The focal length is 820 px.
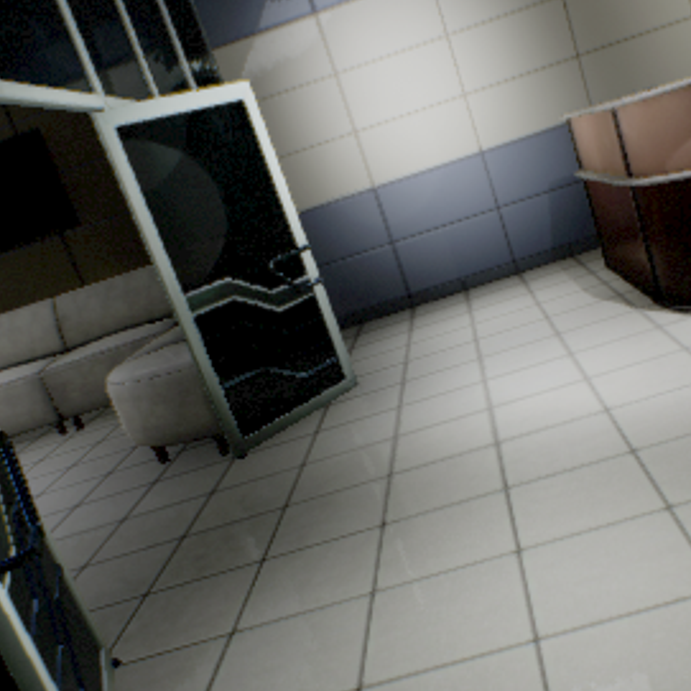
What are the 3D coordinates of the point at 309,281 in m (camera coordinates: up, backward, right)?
(0.38, -5.16, -0.19)

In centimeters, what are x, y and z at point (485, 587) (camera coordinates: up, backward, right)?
(-75, -244, 44)

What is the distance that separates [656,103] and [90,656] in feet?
11.5

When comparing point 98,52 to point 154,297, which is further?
point 154,297

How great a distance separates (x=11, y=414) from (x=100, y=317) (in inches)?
43.6

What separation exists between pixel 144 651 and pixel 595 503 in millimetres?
1639

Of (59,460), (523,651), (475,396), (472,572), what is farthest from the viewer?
(59,460)

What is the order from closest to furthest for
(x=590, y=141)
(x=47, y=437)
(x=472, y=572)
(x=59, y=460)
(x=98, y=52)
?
(x=472, y=572)
(x=98, y=52)
(x=590, y=141)
(x=59, y=460)
(x=47, y=437)

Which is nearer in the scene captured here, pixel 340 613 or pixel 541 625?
pixel 541 625

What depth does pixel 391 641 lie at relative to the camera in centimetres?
235

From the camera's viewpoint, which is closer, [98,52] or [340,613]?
[340,613]

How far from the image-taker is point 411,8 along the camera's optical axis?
692 centimetres

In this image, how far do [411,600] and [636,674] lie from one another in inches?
33.3

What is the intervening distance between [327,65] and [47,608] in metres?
5.76

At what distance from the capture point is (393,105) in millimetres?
7118

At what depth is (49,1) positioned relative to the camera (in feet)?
14.0

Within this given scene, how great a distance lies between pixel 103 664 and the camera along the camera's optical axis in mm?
2686

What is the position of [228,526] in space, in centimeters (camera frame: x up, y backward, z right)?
(-83, -375, -51)

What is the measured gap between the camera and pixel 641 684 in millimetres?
1788

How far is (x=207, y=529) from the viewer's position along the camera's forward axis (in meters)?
3.81

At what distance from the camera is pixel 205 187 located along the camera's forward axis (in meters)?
4.75

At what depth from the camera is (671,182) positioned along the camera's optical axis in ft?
13.5

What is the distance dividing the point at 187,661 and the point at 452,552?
94 centimetres
